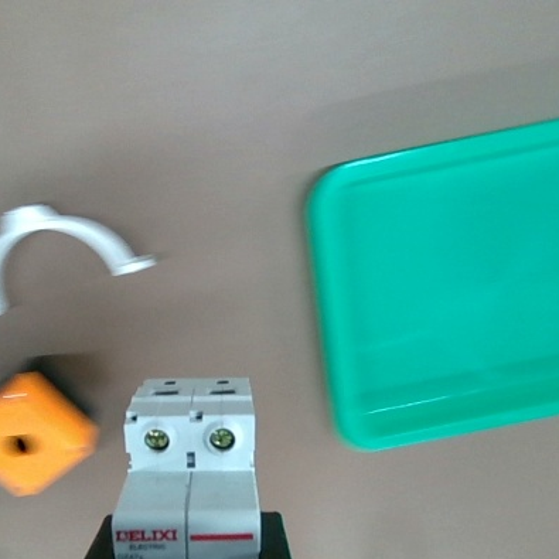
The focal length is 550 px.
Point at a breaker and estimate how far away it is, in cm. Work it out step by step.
Position in the image: (186, 522)
Edges: (113, 522), (259, 518)
Apparent size = √((259 − 113)² + (522 − 518)²) = 146 px
Real size ≈ 3.5 cm
Distance = focal length × real size / apparent size = 550 × 3.5 / 146 = 13.2 cm
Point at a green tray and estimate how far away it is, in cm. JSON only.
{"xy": [497, 269], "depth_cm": 47.2}
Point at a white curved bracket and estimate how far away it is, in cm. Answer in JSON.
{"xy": [29, 220], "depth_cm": 41.6}
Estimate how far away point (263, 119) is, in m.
0.412
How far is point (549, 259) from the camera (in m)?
0.472
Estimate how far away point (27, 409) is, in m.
0.427
